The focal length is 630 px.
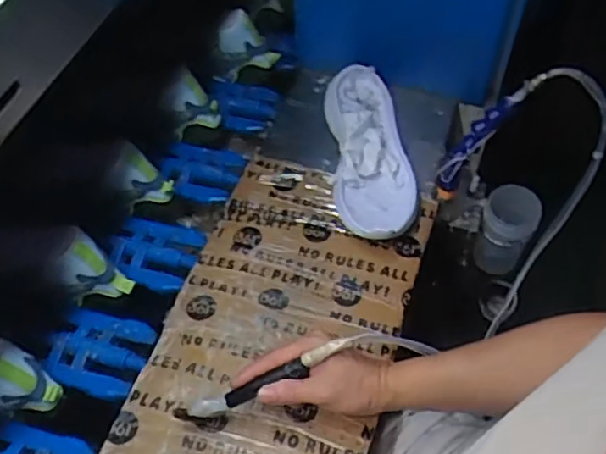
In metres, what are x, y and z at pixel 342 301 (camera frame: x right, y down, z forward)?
(0.045, 0.084, 0.700)

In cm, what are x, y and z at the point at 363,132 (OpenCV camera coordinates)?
(7.6, -12.0, 79.0)

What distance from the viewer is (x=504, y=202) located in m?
0.83

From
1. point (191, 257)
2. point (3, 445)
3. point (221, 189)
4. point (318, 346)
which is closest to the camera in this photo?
point (318, 346)

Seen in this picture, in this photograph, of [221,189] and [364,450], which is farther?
[221,189]

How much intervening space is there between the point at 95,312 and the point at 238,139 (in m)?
0.34

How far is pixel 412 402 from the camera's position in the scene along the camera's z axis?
22.60 inches

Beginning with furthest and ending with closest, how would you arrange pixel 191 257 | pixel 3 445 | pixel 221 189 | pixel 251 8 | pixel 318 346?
pixel 251 8
pixel 221 189
pixel 191 257
pixel 3 445
pixel 318 346

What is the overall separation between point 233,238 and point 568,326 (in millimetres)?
389

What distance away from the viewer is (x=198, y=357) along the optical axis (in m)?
0.66

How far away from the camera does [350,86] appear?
2.834 feet

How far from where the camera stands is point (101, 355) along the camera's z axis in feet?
2.32

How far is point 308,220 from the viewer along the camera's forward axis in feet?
2.52

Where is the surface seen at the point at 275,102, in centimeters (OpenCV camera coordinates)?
(-4.0, -18.5, 93.6)

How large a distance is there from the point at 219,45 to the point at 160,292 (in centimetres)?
37.0

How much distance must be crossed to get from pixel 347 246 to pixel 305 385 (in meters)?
0.21

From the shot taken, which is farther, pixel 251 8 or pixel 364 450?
pixel 251 8

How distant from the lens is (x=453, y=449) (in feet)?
2.13

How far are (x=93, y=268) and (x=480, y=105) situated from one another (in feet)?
1.87

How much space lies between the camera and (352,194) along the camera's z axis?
0.76 metres

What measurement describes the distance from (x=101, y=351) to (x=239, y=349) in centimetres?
16.3

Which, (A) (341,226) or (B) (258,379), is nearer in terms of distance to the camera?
(B) (258,379)

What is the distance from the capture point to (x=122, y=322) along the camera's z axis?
741mm
